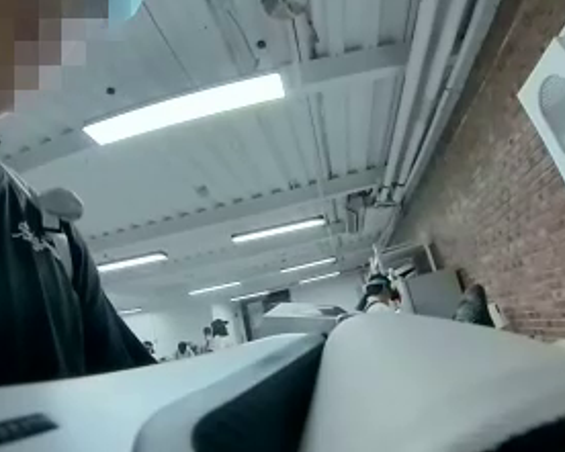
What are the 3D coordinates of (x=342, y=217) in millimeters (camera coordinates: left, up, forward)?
(-765, 98, 3909)

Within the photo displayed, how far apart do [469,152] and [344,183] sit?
5.932 feet

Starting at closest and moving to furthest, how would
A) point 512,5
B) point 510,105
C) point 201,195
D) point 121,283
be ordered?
point 512,5, point 510,105, point 201,195, point 121,283

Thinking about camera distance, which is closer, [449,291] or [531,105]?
[531,105]

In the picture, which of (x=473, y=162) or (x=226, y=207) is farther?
(x=226, y=207)

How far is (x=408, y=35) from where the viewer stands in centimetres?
176.6

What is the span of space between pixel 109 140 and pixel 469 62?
229.1 centimetres

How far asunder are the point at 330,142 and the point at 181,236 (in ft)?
7.228

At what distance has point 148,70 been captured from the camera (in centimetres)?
185.7

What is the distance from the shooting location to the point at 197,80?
199.5cm

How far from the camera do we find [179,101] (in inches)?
60.88

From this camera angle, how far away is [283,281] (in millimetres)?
4144

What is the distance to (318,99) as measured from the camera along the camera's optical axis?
234.8cm

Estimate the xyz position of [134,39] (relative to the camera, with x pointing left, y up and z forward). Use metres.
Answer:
(0.928, 1.068, 1.616)

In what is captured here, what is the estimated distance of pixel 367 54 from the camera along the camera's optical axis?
1838 mm

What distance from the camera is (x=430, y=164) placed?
287.1 cm

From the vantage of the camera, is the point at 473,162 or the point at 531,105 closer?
the point at 531,105

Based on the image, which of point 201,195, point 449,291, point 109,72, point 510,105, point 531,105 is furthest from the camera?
point 201,195

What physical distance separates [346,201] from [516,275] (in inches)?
92.32

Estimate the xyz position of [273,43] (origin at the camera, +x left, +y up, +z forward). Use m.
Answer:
(0.092, 1.144, 1.774)

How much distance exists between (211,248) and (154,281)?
0.996 metres

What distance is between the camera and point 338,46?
72.26 inches

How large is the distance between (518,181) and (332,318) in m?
1.823
